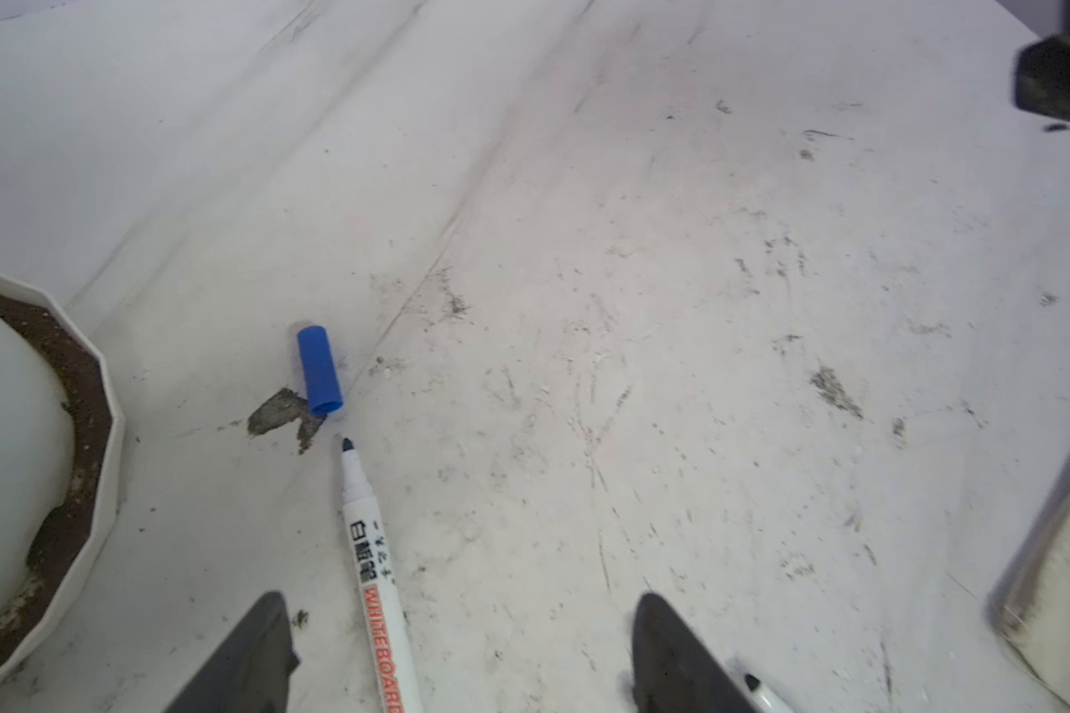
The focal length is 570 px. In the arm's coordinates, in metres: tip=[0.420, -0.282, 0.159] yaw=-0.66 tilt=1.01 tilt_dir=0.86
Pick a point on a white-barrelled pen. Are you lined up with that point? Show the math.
White-barrelled pen: pixel (378, 611)
Where the gripper would land if lowered straight down: (438, 647)
Error right in the image ≈ -0.022 m
Error up in the image ≈ 0.011 m
Image right, in the arm's axes = (cos(yaw), sin(yaw)) = (cos(-0.66), sin(-0.66)) = (0.790, -0.613)
Image up, in the arm's axes = (-sin(yaw), cos(yaw)) = (0.613, 0.790)
Move = error right * image right + error up * image up = -0.022 * (0.790, -0.613) + 0.011 * (0.613, 0.790) = (-0.011, 0.022) m
Target = tip + move = (0.420, -0.282) + (-0.011, 0.022) = (0.409, -0.260) m
Distance to move = sqrt((-0.011)^2 + 0.022^2) = 0.025 m
Lined up (within 0.02 m)? 0.025 >= 0.02, so no
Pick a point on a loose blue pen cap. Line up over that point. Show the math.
Loose blue pen cap: pixel (319, 380)
Where the gripper would land if lowered straight down: (438, 647)
Error right in the image ≈ -0.053 m
Error up in the image ≈ 0.091 m
Image right, in the arm's axes = (cos(yaw), sin(yaw)) = (cos(-0.66), sin(-0.66)) = (0.790, -0.613)
Image up, in the arm's axes = (-sin(yaw), cos(yaw)) = (0.613, 0.790)
Move = error right * image right + error up * image up = -0.053 * (0.790, -0.613) + 0.091 * (0.613, 0.790) = (0.014, 0.104) m
Target = tip + move = (0.420, -0.282) + (0.014, 0.104) = (0.434, -0.178) m
Distance to move = sqrt(0.014^2 + 0.104^2) = 0.105 m
Already lined up (within 0.02 m)? 0.105 >= 0.02, so no
